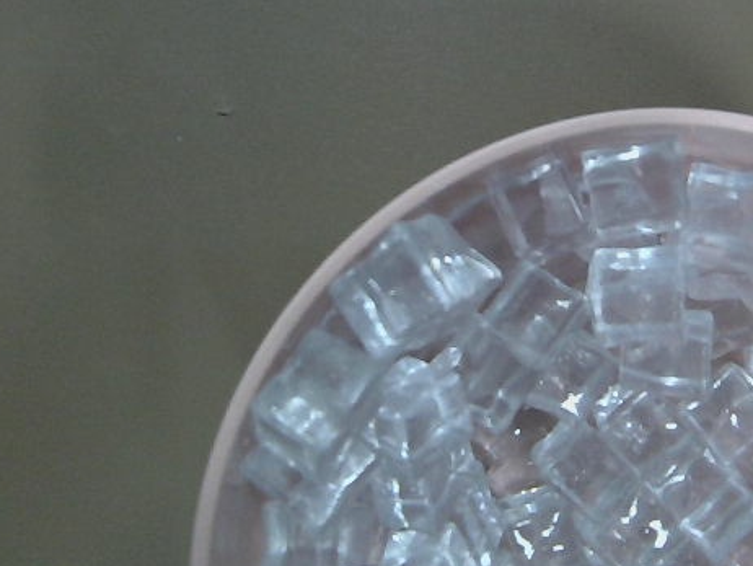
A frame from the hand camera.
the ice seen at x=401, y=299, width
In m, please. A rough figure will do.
0.03
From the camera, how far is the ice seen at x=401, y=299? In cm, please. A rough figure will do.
17
